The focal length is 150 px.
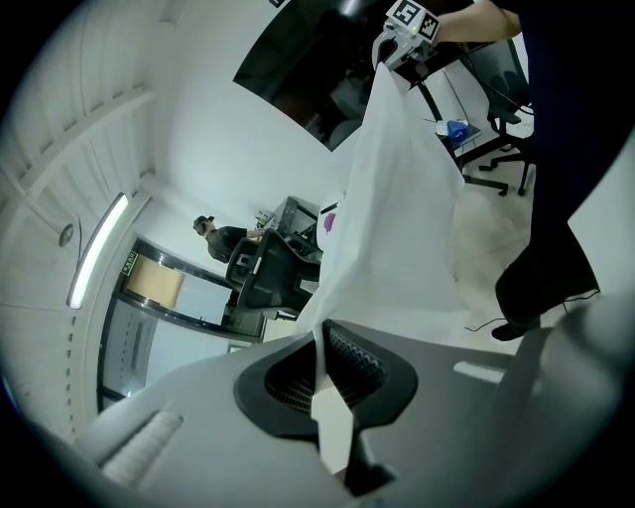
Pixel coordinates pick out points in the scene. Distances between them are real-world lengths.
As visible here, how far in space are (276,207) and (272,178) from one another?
46.2 cm

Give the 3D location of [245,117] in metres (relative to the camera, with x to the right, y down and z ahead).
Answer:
(-0.622, -1.117, 0.939)

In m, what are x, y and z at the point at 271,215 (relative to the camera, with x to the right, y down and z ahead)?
(-0.656, -0.466, 1.970)

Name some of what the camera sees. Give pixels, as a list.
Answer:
- cloth [397, 199]

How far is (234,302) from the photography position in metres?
2.377

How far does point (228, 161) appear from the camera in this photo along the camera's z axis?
4.324 ft

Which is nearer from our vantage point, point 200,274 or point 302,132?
point 302,132

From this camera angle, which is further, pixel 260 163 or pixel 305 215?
pixel 305 215

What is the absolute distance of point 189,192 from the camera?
1719 millimetres

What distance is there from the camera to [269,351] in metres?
0.072

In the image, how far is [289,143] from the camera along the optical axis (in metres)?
1.153

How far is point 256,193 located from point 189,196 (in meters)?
1.166

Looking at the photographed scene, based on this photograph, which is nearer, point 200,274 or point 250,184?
point 250,184

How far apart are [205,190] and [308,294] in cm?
196.5

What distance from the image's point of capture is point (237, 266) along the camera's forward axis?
29.09 inches

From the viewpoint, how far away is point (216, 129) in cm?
100.7

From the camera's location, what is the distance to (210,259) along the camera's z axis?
2.090 m

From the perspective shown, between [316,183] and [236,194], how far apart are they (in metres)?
1.063
